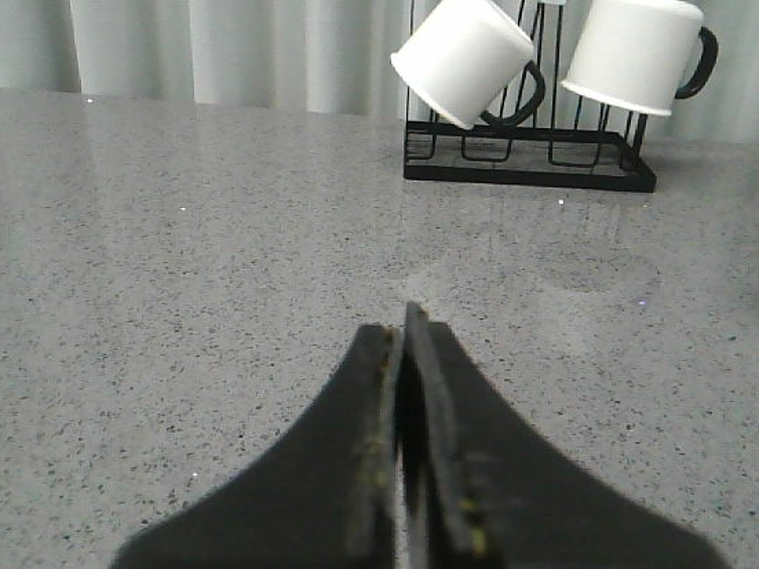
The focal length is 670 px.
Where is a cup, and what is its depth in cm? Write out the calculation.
Position in the image: (464, 53)
Endpoints: (436, 110), (516, 24)
Span in the image = sqrt((516 - 436)**2 + (110 - 24)**2) = 117 px
Physical span ~ 9.1 cm
Distance = focal length * physical span / span in the image = 670 * 9.1 / 117 = 52.1 cm
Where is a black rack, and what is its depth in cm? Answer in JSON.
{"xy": [572, 156], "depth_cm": 68.7}
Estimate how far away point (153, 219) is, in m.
0.517
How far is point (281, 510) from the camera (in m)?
0.063
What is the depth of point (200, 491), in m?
0.289
